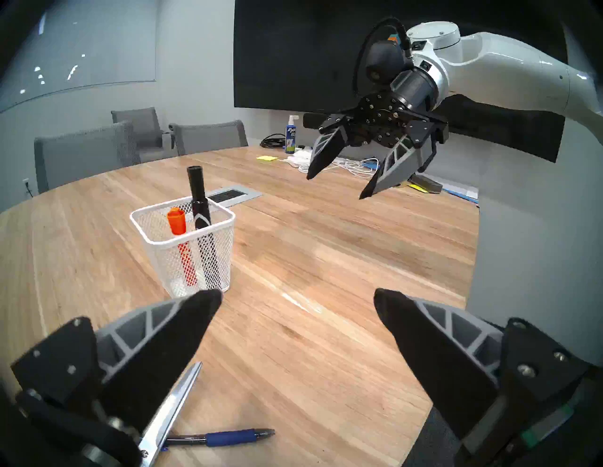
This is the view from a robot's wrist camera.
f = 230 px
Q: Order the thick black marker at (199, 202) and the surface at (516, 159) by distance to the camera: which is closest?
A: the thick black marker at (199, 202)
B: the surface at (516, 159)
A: A
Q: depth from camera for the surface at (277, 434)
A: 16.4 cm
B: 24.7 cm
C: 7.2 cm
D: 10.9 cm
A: A
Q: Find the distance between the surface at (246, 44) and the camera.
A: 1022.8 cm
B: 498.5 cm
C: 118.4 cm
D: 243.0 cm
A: C
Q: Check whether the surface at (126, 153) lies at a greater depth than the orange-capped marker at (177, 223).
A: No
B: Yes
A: B
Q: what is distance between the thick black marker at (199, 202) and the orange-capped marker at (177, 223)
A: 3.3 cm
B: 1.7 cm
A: A
